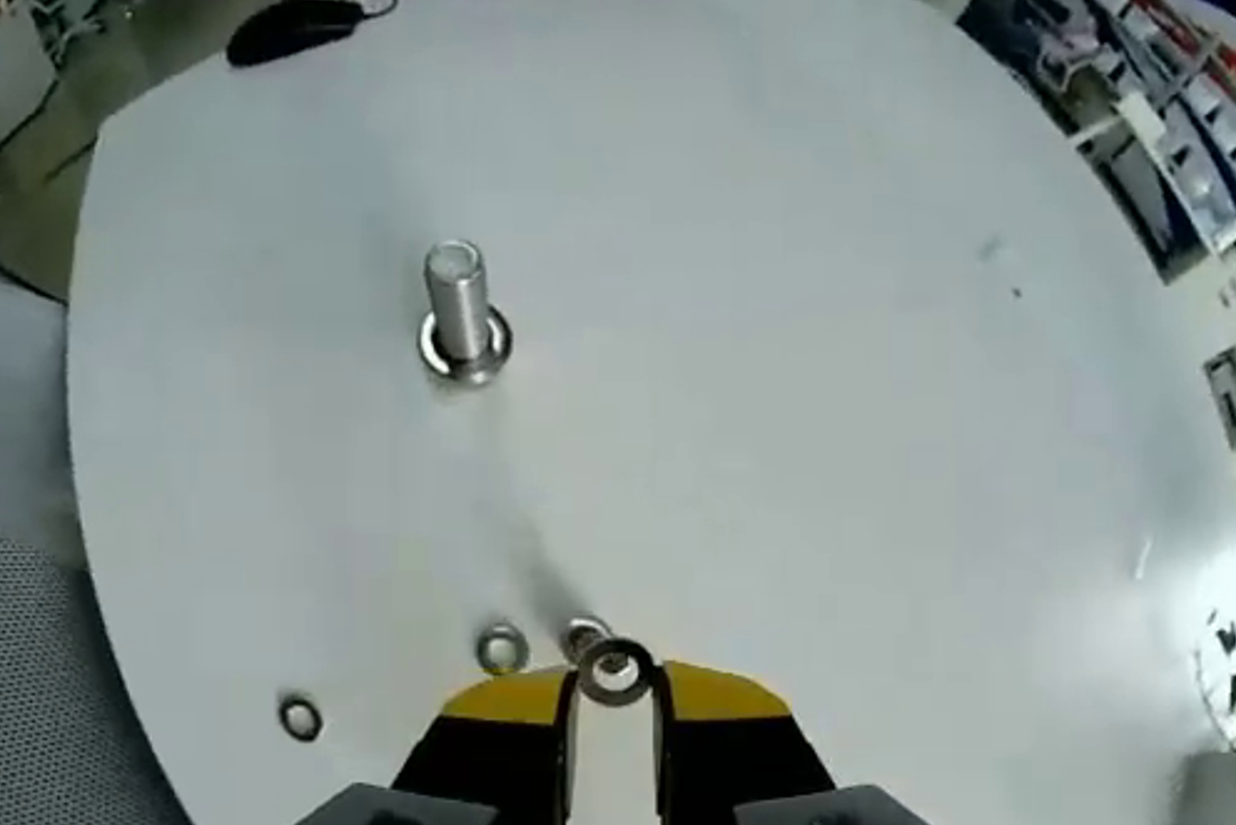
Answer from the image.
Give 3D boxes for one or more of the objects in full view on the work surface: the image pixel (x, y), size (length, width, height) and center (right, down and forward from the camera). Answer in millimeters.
- silver metal bolt: [464, 340]; [33, 26, 65]; [-53, -30, 175] mm

